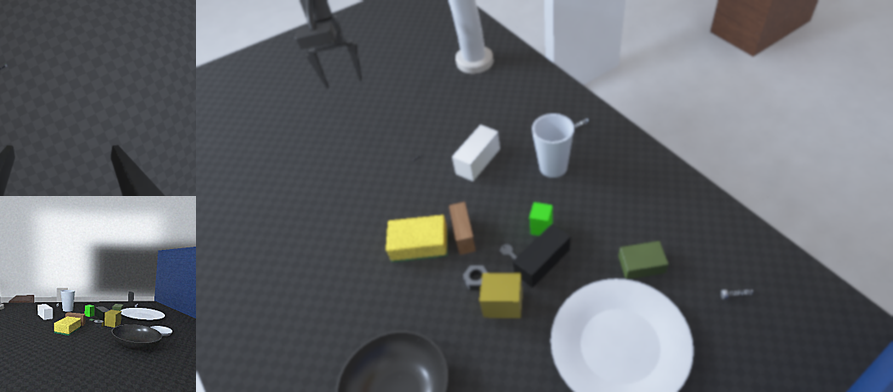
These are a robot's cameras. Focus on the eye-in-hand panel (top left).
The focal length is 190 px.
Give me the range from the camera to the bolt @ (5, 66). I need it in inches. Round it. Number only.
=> 10
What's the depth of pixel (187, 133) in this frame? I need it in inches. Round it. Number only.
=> 11
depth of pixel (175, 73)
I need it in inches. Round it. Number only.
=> 11
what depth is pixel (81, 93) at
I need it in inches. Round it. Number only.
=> 10
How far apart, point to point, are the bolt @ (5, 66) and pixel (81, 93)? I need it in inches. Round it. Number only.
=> 5
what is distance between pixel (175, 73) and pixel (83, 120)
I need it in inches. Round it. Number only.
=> 6
